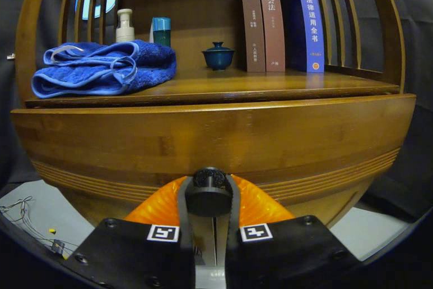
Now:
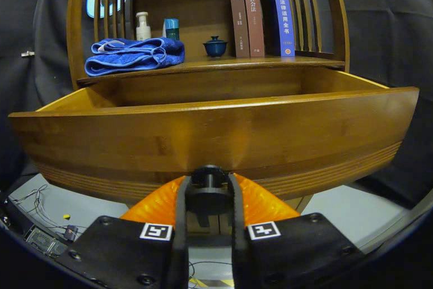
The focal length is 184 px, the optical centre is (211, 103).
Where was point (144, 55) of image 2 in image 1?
[104, 70]
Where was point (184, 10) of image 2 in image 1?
[182, 9]
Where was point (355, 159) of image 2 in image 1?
moved
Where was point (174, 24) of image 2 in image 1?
[165, 24]
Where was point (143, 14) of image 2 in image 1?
[126, 12]
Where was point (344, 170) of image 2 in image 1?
moved
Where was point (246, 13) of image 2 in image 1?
[262, 12]
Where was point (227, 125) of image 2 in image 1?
moved
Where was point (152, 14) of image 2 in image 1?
[141, 14]
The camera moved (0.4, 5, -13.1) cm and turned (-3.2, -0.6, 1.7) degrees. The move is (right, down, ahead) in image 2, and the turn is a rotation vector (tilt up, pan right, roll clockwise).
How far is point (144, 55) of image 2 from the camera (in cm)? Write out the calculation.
In image 1: (104, 70)
Lens distortion: too large to triangulate
Estimated depth: about 29.9 cm
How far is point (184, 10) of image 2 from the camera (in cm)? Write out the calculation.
In image 1: (182, 9)
Lens distortion: too large to triangulate
Estimated depth: about 55.7 cm
